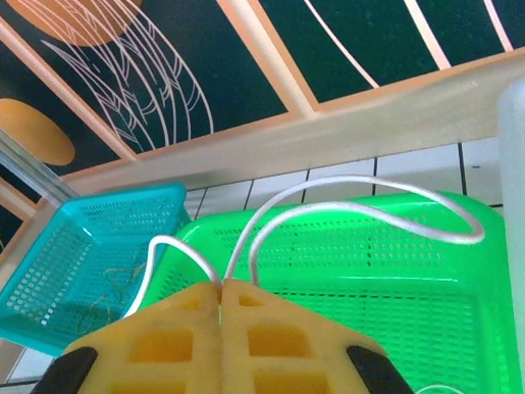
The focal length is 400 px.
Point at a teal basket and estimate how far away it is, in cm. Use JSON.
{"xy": [74, 284], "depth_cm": 75.1}
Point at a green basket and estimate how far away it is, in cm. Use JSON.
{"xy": [430, 299], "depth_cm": 38.0}
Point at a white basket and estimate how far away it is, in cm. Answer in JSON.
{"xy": [517, 106], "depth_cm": 35.3}
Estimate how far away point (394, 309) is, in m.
0.394
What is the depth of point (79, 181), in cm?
87.2
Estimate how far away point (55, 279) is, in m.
0.742
